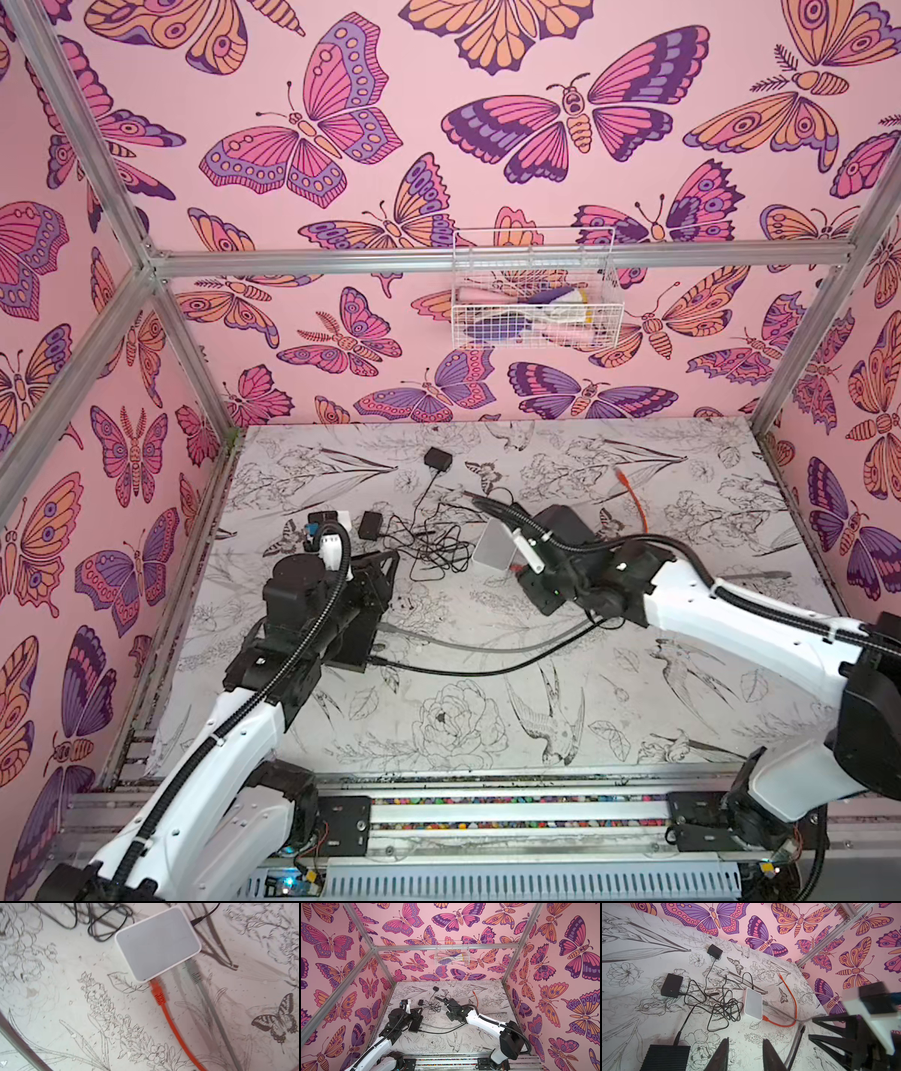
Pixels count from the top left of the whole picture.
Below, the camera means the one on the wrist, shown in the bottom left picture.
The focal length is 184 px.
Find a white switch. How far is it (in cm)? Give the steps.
Pixel: (157, 943)
Edges: (125, 960), (192, 925)
Span in the image = sqrt((192 - 125)**2 + (960 - 925)**2) = 76 px
True span ~ 10.4 cm
Distance = focal length * true span / span in the image = 184 * 10.4 / 76 = 25.2 cm
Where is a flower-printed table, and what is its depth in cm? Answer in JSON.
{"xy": [64, 1020], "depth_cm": 22.0}
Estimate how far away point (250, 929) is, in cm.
29.9
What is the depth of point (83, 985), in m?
0.23
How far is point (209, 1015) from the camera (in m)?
0.26
